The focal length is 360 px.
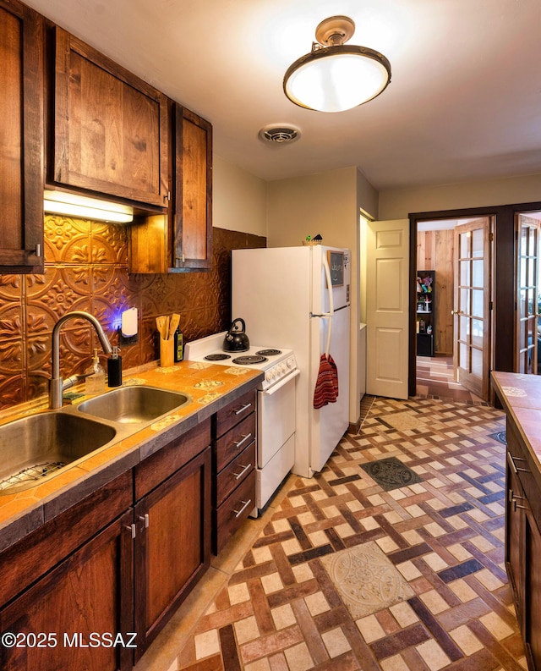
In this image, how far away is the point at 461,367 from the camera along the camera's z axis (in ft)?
16.3

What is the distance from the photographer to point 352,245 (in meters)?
3.22

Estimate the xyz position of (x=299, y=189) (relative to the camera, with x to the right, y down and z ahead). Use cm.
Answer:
(27, -137, 340)

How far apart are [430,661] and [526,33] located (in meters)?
2.51

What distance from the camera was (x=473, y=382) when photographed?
14.9 feet

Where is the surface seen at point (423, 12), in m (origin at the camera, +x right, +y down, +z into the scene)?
(0.57, -1.20, 1.35)

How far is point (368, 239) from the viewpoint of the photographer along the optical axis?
4.21 m

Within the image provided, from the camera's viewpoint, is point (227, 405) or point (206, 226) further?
point (206, 226)

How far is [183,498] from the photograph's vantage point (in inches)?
58.3

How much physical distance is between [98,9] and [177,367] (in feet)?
5.40

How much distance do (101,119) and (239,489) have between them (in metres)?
1.82

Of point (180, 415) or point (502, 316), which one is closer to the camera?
point (180, 415)

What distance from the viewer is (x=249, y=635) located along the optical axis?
1475 millimetres

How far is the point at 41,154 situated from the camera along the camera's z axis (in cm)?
122

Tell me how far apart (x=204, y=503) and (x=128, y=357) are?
0.92 m

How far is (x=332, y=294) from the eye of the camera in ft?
8.85

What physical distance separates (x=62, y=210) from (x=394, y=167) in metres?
2.83

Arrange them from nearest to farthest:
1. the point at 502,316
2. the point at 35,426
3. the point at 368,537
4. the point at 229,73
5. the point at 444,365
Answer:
the point at 35,426 → the point at 229,73 → the point at 368,537 → the point at 502,316 → the point at 444,365

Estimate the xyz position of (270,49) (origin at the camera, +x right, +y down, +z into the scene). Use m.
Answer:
(0.00, -1.23, 1.55)

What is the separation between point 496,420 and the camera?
3721 mm

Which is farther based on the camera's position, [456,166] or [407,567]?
[456,166]

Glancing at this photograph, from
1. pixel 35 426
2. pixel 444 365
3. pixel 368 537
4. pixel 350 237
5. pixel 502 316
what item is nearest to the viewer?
pixel 35 426

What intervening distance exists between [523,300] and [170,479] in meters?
4.26
